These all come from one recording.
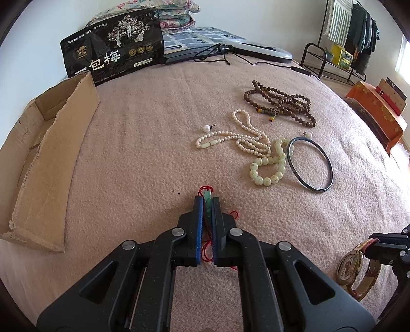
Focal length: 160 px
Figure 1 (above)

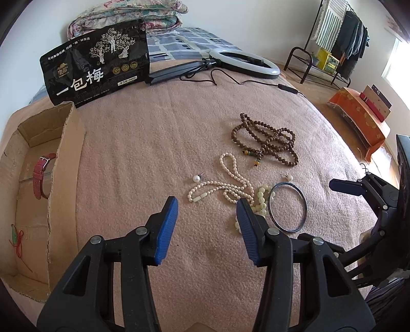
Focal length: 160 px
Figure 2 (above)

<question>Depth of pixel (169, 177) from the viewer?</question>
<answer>18.6 cm</answer>
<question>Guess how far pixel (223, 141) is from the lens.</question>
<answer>22.9 cm</answer>
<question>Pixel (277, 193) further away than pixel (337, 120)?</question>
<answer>No</answer>
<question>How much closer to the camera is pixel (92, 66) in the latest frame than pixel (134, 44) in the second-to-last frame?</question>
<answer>4.2 cm</answer>
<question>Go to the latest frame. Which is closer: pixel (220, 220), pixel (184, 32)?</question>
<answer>Pixel (220, 220)</answer>
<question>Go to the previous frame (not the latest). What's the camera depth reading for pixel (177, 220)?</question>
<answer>11.4 cm</answer>
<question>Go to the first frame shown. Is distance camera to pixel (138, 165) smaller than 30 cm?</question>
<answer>Yes</answer>
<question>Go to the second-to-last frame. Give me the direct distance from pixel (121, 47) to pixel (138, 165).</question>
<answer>30.0 cm</answer>
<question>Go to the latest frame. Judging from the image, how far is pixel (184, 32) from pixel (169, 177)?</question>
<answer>115.9 cm</answer>
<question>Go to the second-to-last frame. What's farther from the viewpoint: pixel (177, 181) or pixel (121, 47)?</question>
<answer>Pixel (121, 47)</answer>
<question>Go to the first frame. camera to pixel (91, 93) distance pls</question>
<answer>17.9 cm</answer>
